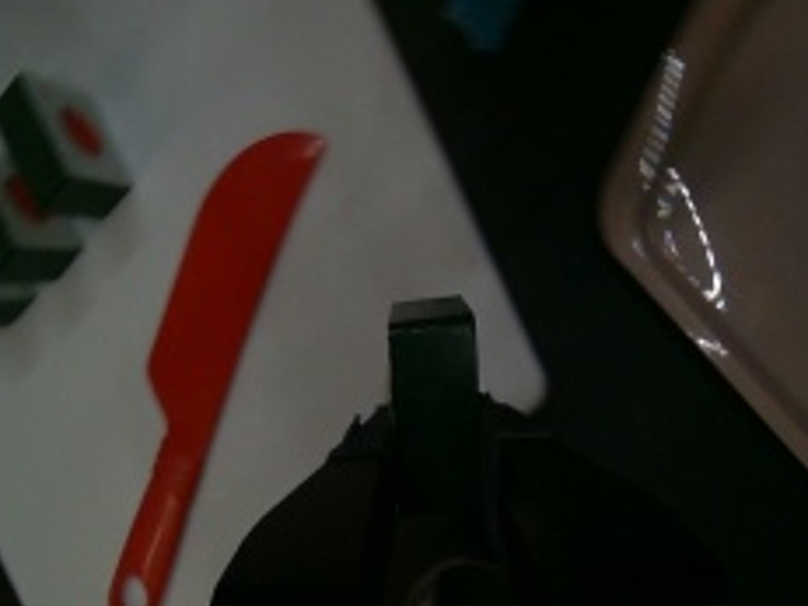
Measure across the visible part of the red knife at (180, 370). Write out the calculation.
True span ≈ 4.0 cm
Edges: (148, 359), (228, 387)
Span in pixels = √((228 - 148)² + (387 - 359)²) = 85 px
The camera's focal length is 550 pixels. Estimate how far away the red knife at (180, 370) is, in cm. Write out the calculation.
Distance = focal length · true span / span in pixels = 550 · 4.0 / 85 = 25.9 cm
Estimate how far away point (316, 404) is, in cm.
23.5
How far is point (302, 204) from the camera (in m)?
0.228
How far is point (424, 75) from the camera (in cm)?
21.5
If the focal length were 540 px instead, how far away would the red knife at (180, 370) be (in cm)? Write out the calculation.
Distance = focal length · true span / span in pixels = 540 · 4.0 / 85 = 25.4 cm
